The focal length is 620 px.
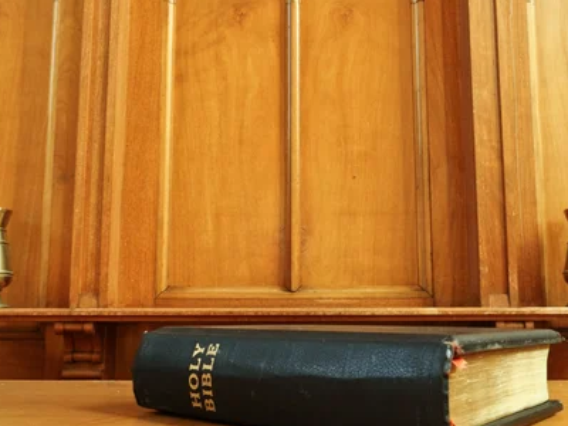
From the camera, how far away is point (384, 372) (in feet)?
1.62

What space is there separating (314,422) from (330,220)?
1.18 metres

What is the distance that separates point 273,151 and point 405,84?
419mm

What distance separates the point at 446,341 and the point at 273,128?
131 cm

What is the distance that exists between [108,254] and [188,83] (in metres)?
0.54

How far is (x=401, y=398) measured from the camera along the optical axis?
475 millimetres

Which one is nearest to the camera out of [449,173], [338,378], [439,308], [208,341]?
[338,378]

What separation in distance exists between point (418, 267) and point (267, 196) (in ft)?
1.49

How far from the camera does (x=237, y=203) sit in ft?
5.61

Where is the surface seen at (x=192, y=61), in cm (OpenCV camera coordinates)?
(-26, -43, 178)

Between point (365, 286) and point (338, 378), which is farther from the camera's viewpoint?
point (365, 286)

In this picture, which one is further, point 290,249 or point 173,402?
point 290,249

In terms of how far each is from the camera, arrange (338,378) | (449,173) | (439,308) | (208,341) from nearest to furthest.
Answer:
1. (338,378)
2. (208,341)
3. (439,308)
4. (449,173)

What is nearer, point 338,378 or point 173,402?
point 338,378

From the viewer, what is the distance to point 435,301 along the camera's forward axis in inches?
64.3

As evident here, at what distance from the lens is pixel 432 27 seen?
177 centimetres

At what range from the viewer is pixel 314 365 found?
21.2 inches

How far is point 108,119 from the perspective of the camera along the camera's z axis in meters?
1.63

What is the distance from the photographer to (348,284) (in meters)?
1.67

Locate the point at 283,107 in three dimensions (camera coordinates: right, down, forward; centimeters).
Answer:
(0, -30, 175)

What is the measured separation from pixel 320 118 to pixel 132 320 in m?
0.74

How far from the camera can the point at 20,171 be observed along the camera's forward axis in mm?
1746

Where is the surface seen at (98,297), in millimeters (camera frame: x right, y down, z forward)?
(-465, 212, 1558)
